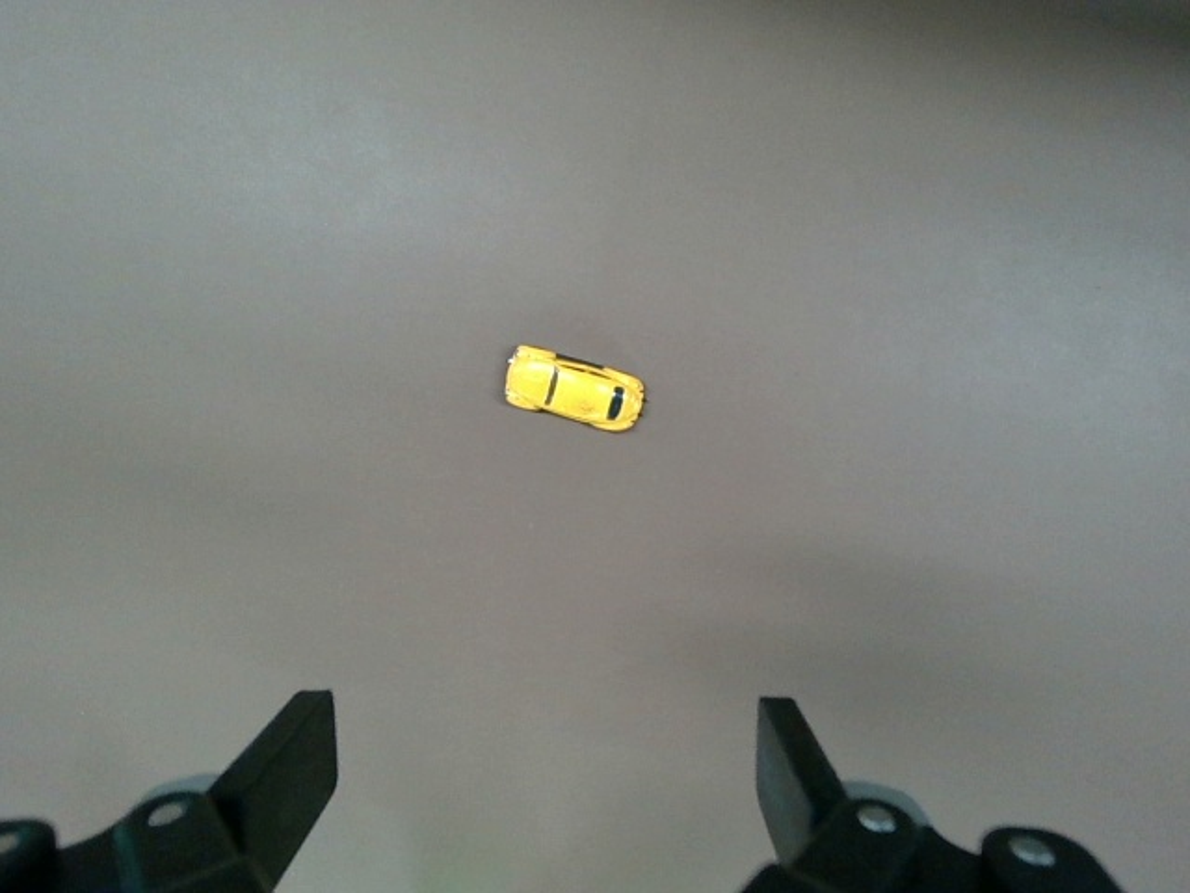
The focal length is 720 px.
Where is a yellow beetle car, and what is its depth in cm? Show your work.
Location: (564, 386)
Edge pixels: (507, 372), (642, 407)
Span in the image = sqrt((642 - 507)^2 + (407 - 372)^2) = 139 px
True span ≈ 10.7 cm
Distance from the camera = focal length * true span / span in the image = 720 * 10.7 / 139 = 55.4 cm
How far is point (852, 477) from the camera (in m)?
0.578
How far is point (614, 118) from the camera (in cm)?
54.0
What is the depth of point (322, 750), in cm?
14.7
